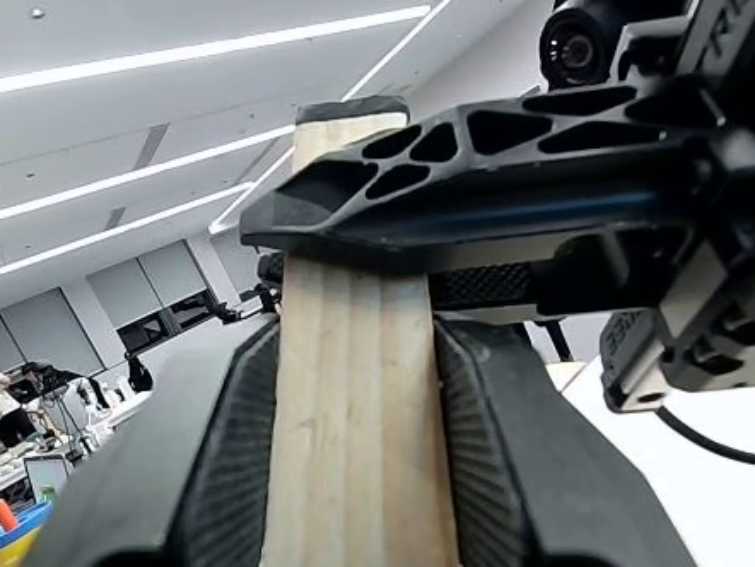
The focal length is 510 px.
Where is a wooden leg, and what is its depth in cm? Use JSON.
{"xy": [349, 497], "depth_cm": 8.1}
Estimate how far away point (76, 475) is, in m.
0.061
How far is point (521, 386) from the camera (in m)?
0.069
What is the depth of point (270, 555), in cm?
7.8
